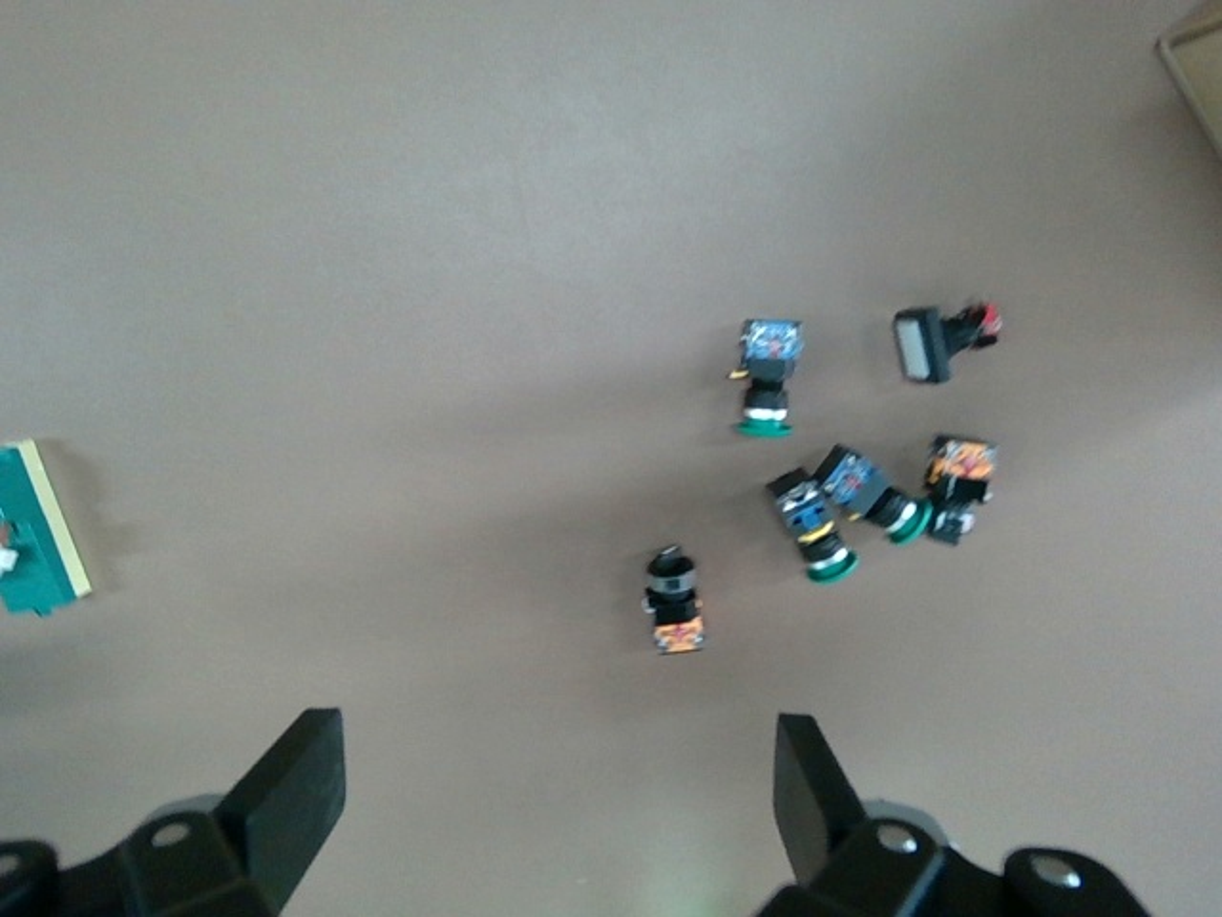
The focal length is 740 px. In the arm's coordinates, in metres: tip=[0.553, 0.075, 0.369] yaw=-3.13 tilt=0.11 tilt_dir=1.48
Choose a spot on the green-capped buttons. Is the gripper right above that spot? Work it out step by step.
Green-capped buttons: at (841, 501)
Where the gripper would land: (600, 428)
Offset right in the image ≈ 0.167 m
Offset up in the image ≈ -0.049 m
Image right, in the arm's axes = (cos(yaw), sin(yaw)) = (cos(-3.13), sin(-3.13)) = (-1.000, -0.012)
Image up, in the arm's axes = (-sin(yaw), cos(yaw)) = (0.012, -1.000)
Move = offset right × image right + offset up × image up = 0.167 × (-1.000, -0.012) + (-0.049) × (0.012, -1.000) = (-0.168, 0.047) m
New position = tip + move = (0.553, 0.075) + (-0.168, 0.047) = (0.385, 0.122) m
Distance to move = √((-0.168)² + 0.047²) = 0.174 m
Lined up (within 0.02 m)? 0.174 ≥ 0.02, so no
